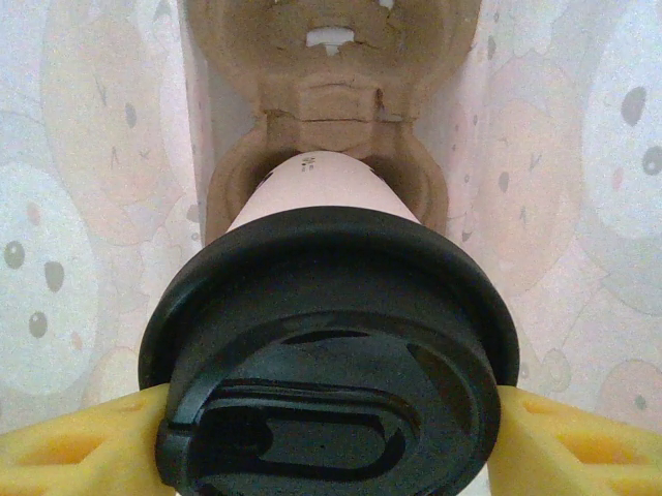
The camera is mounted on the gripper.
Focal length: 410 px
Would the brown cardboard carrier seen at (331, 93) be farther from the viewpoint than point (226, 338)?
Yes.
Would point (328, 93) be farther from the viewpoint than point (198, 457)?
Yes.
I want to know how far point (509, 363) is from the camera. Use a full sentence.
Seen from the camera, point (509, 363) lies at a depth of 9.0 cm.
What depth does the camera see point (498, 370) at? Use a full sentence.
Point (498, 370) sits 9.1 cm from the camera.
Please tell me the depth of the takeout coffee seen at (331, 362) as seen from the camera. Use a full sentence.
The camera's distance to the takeout coffee seen at (331, 362) comes out to 6.9 cm.
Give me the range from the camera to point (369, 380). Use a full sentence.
Seen from the camera, point (369, 380) lies at a depth of 7.1 cm.
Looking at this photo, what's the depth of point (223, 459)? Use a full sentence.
The estimated depth of point (223, 459) from the camera is 7.7 cm.
